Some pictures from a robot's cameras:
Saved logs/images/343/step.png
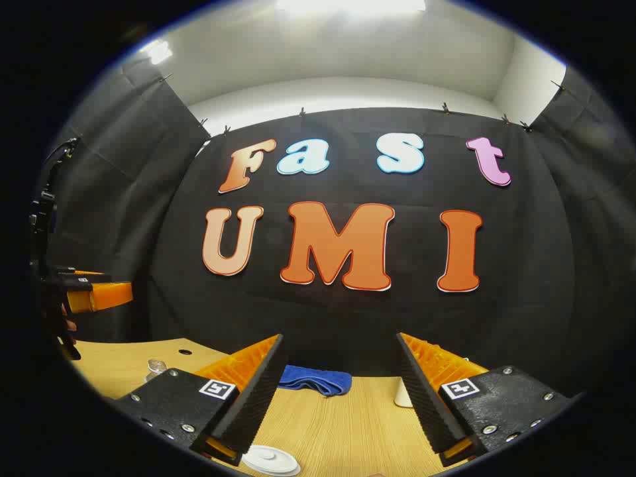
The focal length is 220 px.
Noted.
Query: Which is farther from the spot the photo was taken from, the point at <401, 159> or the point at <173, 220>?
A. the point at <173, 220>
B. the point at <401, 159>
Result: A
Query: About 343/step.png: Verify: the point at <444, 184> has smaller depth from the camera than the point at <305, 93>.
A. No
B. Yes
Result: B
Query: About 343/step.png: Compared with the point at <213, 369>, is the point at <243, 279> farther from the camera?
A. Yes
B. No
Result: A
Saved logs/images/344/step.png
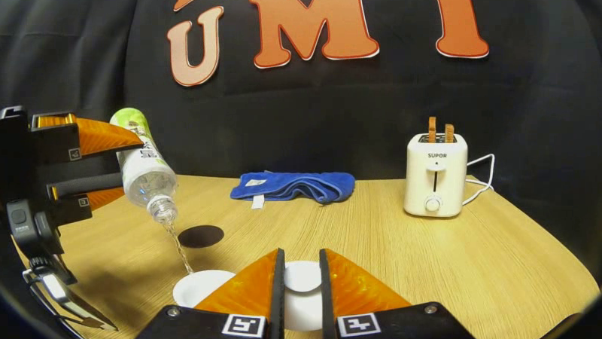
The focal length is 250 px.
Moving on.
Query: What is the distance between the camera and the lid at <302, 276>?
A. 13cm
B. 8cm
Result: A
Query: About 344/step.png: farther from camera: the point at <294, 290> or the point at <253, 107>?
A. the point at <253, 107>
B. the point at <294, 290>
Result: A
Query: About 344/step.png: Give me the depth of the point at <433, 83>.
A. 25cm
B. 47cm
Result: B
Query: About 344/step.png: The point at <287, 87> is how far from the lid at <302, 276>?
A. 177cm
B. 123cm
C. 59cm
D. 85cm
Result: C
